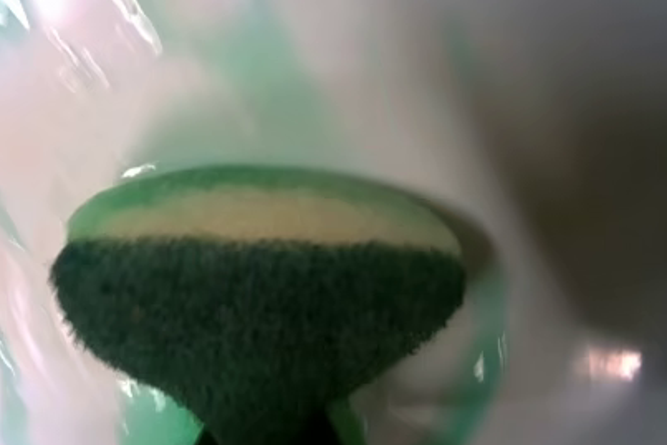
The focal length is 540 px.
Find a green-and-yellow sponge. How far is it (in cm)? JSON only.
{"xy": [263, 323], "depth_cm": 7.5}
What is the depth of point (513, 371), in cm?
9.8
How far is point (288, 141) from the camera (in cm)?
8.1
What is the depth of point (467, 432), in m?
0.103
